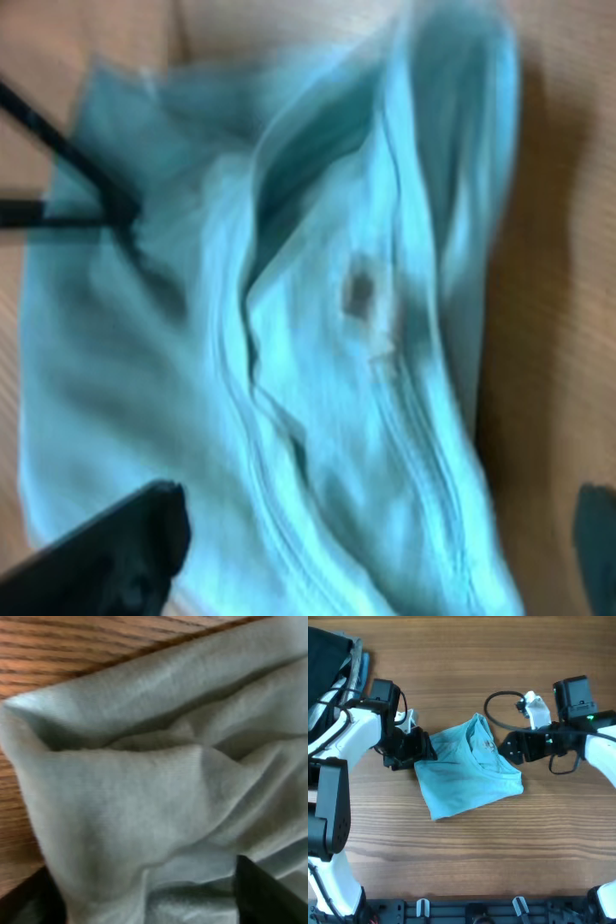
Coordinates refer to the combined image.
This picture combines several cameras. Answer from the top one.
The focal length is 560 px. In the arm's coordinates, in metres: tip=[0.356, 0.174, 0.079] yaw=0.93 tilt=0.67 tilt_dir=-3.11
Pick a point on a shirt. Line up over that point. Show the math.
Shirt: pixel (284, 342)
Going straight down, the gripper lands at: (507, 437)
Gap right in the image ≈ -0.063 m
Gap up in the image ≈ 0.029 m
Image right, in the arm's axes = (cos(yaw), sin(yaw)) = (cos(0.93), sin(0.93)) = (0.598, 0.802)
Image up, in the arm's axes = (-sin(yaw), cos(yaw)) = (-0.802, 0.598)
Move = gap right × image right + gap up × image up = -0.063 × (0.598, 0.802) + 0.029 × (-0.802, 0.598) = (-0.061, -0.033) m
Target = tip + move = (0.356, 0.174) + (-0.061, -0.033) = (0.295, 0.141) m
Length of the move = √((-0.061)² + (-0.033)²) = 0.069 m
Lined up before moving (within 0.02 m)? 0.069 ≥ 0.02, so no
